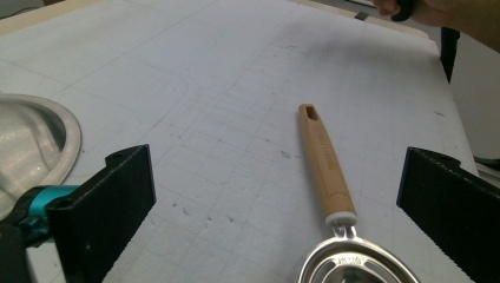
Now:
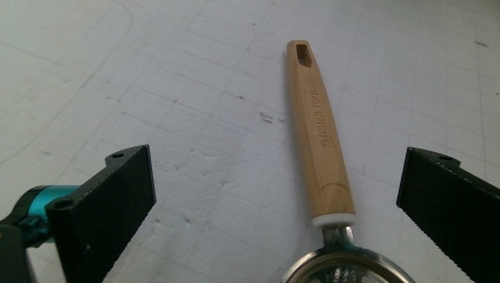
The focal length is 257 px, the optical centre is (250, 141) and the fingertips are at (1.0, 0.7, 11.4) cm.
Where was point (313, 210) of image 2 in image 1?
[325, 211]
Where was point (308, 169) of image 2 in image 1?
[320, 184]
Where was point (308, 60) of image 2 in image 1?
[315, 116]
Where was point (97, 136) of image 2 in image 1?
[164, 159]
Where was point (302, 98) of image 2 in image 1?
[312, 139]
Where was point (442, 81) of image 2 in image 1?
[414, 137]
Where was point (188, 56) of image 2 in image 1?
[227, 111]
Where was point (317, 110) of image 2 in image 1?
[324, 146]
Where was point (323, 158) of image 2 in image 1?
[330, 176]
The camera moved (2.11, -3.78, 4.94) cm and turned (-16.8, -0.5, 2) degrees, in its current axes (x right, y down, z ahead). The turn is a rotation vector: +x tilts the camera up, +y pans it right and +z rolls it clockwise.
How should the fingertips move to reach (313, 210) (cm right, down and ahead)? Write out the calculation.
Same point in image 1: (325, 211)
Lens distortion: small
Without the rotation = (325, 211) rotated by (16.8, 0.5, -2) degrees = (326, 131)
Shift in y = 131 - 210 = -79 px
Pixels from centre = 131 - 141 = -10 px
Depth = (focal length × move down - pixels from centre × move ahead) / shift = (257 × (-3.78) - (-10) × 4.94) / (-79) = (-971.46 - (-49.4)) / (-79) = -922.06 / (-79) = 11.7 cm
Right of the camera = (x - centre x) × depth / focal length = (313 - 250) × 11.7 / 257 = 2.9 cm
Down from the camera = (y - centre y) × depth / focal length = (210 - 141) × 11.7 / 257 = 3.1 cm
From the fingertips = (right, down, depth) - fingertips = (2.9, 3.1, 11.7) - (1.0, 0.7, 11.4) = (1.9, 2.4, 0.3) cm
Between the fingers? no
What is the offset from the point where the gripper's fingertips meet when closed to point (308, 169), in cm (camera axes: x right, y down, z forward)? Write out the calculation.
Same point in image 1: (320, 184)
Lens distortion: small
Without the rotation = (320, 184) rotated by (16.8, 0.5, -2) degrees = (322, 106)
Shift in y = 106 - 169 = -63 px
Pixels from centre = 106 - 141 = -35 px
Depth = (focal length × move down - pixels from centre × move ahead) / shift = (257 × (-3.78) - (-35) × 4.94) / (-63) = (-971.46 - (-172.9)) / (-63) = -798.56 / (-63) = 12.7 cm
Right of the camera = (x - centre x) × depth / focal length = (308 - 250) × 12.7 / 257 = 2.9 cm
Down from the camera = (y - centre y) × depth / focal length = (169 - 141) × 12.7 / 257 = 1.4 cm
From the fingertips = (right, down, depth) - fingertips = (2.9, 1.4, 12.7) - (1.0, 0.7, 11.4) = (1.9, 0.7, 1.3) cm
Between the fingers? maybe
